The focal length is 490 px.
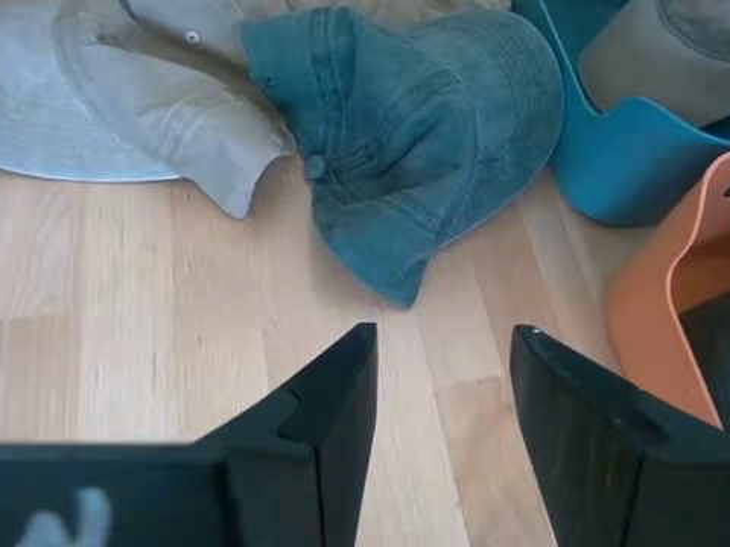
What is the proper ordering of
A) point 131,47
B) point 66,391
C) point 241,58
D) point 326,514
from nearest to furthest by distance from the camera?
point 326,514 → point 66,391 → point 131,47 → point 241,58

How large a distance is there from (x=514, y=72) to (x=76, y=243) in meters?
0.285

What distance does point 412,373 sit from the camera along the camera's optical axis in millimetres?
292

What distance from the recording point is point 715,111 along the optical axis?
0.358m

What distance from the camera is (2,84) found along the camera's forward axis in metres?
0.289

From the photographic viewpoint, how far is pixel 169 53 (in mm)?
317

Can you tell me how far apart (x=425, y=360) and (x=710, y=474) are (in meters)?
0.255

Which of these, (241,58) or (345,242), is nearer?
(345,242)

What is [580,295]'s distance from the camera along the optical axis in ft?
1.086

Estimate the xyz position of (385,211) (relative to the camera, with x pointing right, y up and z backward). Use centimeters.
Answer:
(1.2, 3.3, -26.8)

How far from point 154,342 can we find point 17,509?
0.258 meters

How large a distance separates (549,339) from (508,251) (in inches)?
10.01

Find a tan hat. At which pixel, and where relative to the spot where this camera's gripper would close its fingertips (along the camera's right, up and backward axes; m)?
[706, 53], offset (0.228, 0.177, -0.228)

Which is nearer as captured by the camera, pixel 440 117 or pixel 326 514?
pixel 326 514

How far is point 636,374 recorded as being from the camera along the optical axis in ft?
0.969

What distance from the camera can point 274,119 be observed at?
1.037 ft

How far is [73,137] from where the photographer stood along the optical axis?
11.81 inches

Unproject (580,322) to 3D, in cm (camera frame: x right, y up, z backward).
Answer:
(14.5, -3.3, -32.3)
